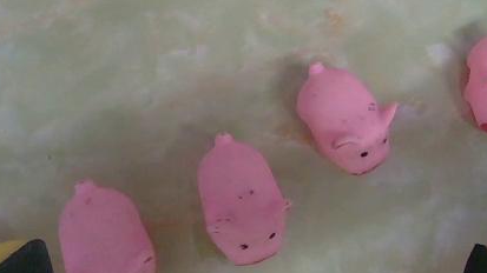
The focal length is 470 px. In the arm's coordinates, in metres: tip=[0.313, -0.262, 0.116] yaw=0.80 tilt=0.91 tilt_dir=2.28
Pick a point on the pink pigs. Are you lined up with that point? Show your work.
Pink pigs: at (243, 210)
Where the gripper would land if lowered straight down: (233, 257)
Offset right in the picture: about 0.002 m
Offset up in the picture: about 0.016 m
Picture right, in the arm's axes = (cos(yaw), sin(yaw)) = (cos(0.80), sin(0.80)) = (0.697, 0.717)
Picture up, in the arm's axes = (-sin(yaw), cos(yaw)) = (-0.717, 0.697)
Move = offset right * picture right + offset up * picture up = 0.002 * (0.697, 0.717) + 0.016 * (-0.717, 0.697) = (-0.010, 0.013) m
New position = tip + move = (0.313, -0.262) + (-0.010, 0.013) = (0.303, -0.249) m
Distance to move = sqrt((-0.010)^2 + 0.013^2) = 0.016 m
Lined up (within 0.02 m)? 0.016 < 0.02, so yes
